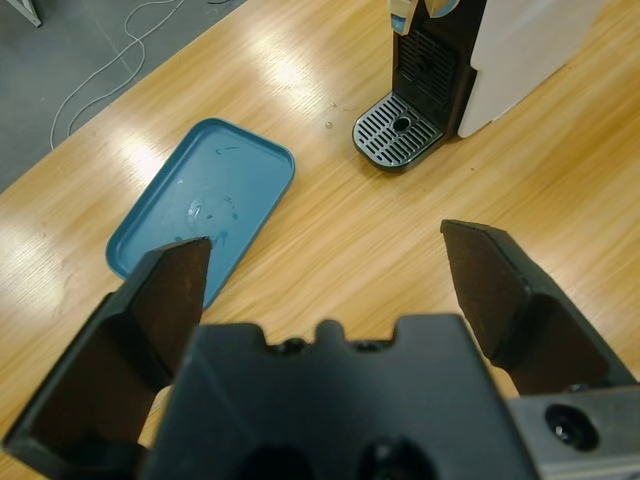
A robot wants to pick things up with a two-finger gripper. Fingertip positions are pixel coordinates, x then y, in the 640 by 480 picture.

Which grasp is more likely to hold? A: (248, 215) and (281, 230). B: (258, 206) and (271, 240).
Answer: A

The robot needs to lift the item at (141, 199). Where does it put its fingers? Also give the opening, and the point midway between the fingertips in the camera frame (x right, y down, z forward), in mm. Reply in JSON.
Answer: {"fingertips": [[156, 166], [175, 185]], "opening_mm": 47, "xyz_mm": [-217, -113, 399]}

